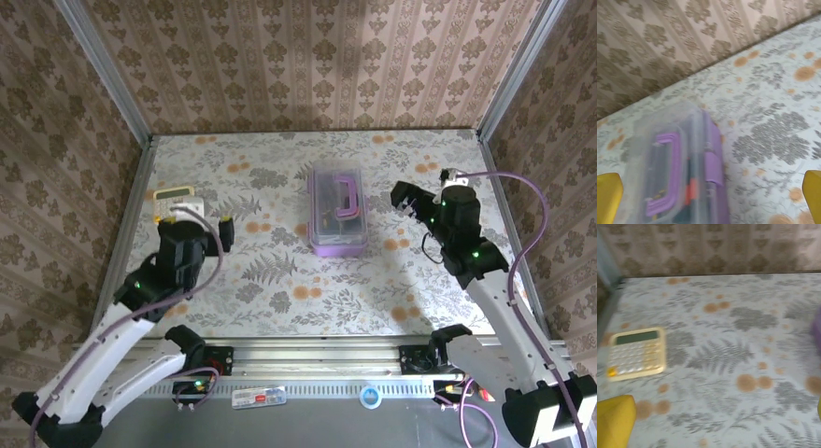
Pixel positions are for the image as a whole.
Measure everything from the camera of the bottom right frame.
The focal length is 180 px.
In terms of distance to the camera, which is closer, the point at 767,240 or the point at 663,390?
the point at 663,390

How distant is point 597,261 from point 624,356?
35.3 centimetres

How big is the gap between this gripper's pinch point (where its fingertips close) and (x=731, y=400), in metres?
0.29

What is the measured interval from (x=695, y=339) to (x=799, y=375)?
0.26m

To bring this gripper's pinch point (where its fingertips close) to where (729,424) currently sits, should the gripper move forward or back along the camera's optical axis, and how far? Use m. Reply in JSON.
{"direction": "forward", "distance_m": 0.246}

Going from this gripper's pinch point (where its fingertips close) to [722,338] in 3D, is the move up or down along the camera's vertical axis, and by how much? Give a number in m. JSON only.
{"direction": "up", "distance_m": 0.027}

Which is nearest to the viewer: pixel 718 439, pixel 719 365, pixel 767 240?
pixel 718 439

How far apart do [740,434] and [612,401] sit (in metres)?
0.30

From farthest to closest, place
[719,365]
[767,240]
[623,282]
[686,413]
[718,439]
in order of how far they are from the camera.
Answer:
1. [623,282]
2. [767,240]
3. [719,365]
4. [686,413]
5. [718,439]

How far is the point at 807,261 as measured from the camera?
585 millimetres

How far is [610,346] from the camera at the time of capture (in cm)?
44.2

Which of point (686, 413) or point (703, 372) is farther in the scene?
point (703, 372)

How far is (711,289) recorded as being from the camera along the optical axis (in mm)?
570

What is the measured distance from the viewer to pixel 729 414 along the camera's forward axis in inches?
13.76

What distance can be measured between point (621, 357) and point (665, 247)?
36.2 centimetres

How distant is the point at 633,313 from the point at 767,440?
18.16 inches

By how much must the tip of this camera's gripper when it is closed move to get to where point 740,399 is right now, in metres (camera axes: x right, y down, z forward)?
(0.054, 0.094, 0.271)

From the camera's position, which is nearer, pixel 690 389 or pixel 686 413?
pixel 686 413

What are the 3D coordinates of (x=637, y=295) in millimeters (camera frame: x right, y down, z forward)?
(-220, -125, 579)

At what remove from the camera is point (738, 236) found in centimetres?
53.5

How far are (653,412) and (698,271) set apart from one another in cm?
46.7

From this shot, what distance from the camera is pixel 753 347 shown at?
43.4cm

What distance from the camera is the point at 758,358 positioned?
0.41 m

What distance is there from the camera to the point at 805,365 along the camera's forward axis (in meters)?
0.39

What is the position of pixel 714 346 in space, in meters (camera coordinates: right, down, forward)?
(0.015, 0.027, 0.444)

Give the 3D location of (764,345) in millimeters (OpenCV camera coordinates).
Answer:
(137, 22, 435)

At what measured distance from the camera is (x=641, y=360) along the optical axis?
1.345ft
